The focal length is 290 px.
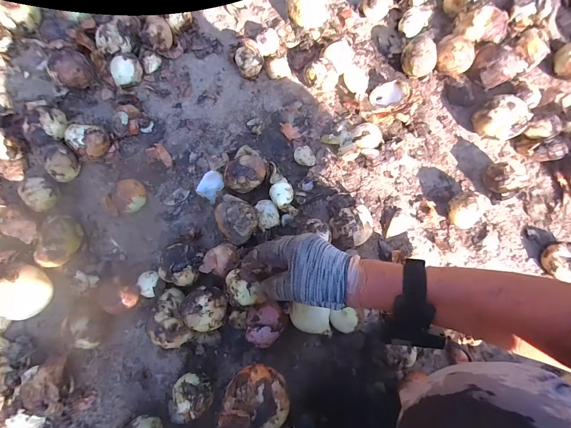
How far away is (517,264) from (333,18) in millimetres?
566

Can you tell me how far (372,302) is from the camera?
29.9 cm

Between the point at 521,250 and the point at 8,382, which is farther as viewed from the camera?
the point at 521,250

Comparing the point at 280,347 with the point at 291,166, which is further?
the point at 291,166

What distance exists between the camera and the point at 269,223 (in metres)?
0.471

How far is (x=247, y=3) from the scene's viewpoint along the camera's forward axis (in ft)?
1.848

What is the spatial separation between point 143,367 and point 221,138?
0.393 metres

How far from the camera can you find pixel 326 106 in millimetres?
532

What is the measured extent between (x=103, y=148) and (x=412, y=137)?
535 millimetres

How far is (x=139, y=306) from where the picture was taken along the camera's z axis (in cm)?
45.5

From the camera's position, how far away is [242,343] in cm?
45.4

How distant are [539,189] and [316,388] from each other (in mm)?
512

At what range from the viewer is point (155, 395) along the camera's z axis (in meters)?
0.435

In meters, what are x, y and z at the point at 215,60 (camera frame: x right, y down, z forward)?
(-0.133, -0.290, 0.543)

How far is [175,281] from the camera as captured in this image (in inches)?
16.87

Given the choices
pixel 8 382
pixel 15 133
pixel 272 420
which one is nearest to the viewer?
pixel 272 420

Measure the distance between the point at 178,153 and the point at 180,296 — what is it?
24.6cm

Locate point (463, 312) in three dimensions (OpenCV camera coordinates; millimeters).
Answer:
(163, 90, 262)

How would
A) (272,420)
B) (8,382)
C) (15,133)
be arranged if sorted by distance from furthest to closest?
(15,133), (8,382), (272,420)

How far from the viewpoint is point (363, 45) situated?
21.86 inches

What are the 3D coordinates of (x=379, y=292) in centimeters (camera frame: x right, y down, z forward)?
(9.7, 8.1, 29.6)

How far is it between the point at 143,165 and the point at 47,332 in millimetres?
305

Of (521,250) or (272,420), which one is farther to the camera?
(521,250)
